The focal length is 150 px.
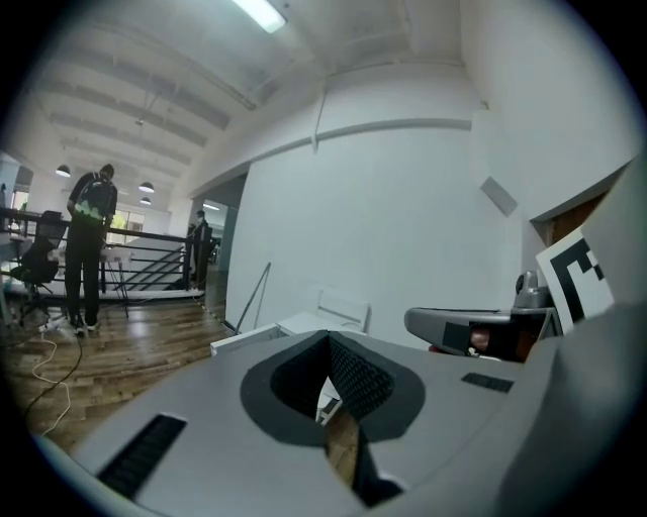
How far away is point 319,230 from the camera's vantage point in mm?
1062

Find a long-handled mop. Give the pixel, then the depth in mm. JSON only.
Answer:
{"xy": [253, 294], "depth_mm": 1217}

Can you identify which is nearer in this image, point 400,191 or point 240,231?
point 400,191

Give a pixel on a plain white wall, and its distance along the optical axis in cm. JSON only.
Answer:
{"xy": [384, 221], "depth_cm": 85.7}

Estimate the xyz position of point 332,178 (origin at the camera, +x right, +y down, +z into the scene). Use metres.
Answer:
(0.053, -0.583, 1.057)

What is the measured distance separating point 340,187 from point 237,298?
149.4cm

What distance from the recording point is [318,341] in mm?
94

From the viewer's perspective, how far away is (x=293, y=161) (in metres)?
1.273

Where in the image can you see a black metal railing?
(152, 261)

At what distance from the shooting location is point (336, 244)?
39.09 inches

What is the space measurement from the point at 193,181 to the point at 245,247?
3.468 meters

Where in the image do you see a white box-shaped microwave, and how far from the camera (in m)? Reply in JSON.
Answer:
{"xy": [302, 325], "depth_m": 0.787}

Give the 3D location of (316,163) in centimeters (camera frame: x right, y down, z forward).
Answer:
(-6.5, -77.2, 114.0)

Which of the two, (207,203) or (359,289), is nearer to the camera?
(359,289)

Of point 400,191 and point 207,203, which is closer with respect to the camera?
point 400,191

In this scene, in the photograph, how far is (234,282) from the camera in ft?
5.048

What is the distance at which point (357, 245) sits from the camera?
0.924m

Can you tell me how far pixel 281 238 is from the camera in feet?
4.050

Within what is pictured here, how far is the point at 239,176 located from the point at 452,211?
8.622 ft

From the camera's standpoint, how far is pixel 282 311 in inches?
45.77

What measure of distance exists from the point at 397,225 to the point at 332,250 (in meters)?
0.436
